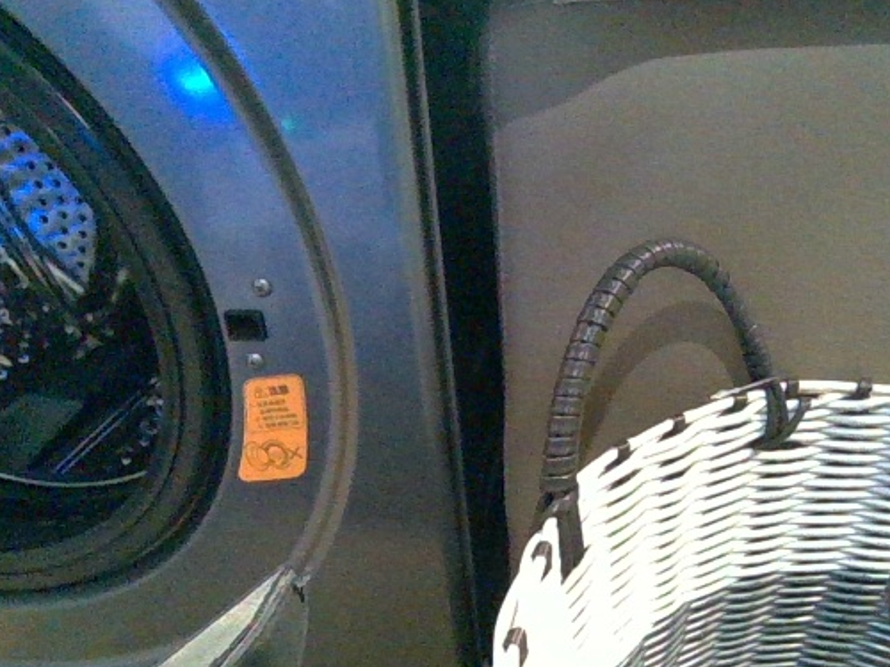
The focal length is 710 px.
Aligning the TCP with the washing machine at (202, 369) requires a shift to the left.
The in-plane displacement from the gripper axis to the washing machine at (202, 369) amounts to 16.6 centimetres to the left and 8.4 centimetres down.
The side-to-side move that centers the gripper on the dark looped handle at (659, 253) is 4.4 centimetres to the right.
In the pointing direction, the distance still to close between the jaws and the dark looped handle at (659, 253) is 18.8 centimetres.
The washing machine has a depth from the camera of 34.9 centimetres.
